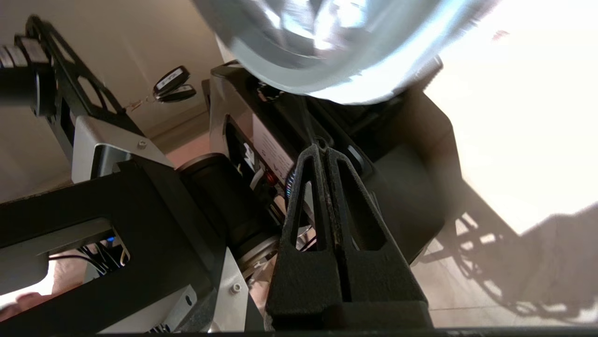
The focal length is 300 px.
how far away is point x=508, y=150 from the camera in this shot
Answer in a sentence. In this image, the depth of point x=508, y=150 is roughly 0.400 m.
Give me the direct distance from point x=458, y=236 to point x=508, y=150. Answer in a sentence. The estimated distance from point x=508, y=150 to point x=458, y=236 is 0.224 m.
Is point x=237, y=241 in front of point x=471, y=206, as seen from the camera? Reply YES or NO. YES
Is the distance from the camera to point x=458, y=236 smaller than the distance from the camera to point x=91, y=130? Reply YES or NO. NO
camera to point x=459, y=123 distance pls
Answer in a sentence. The distance between the lens and point x=459, y=123 is 0.439 m.
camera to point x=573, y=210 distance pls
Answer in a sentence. Seen from the camera, point x=573, y=210 lies at a depth of 0.374 m.
